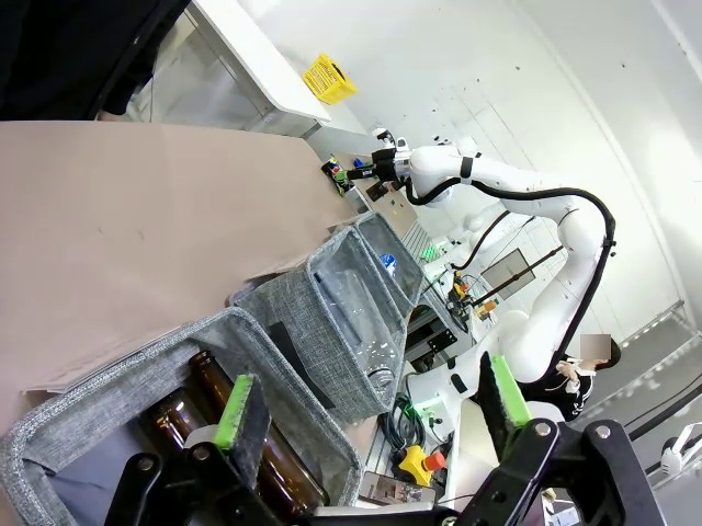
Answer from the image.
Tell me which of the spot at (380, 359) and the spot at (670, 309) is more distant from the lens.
The spot at (670, 309).
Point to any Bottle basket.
(100, 429)
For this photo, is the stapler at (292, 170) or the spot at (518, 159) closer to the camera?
Not visible.
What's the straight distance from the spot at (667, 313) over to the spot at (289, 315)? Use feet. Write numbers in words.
Thirteen feet.
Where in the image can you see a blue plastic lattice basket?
Not visible.
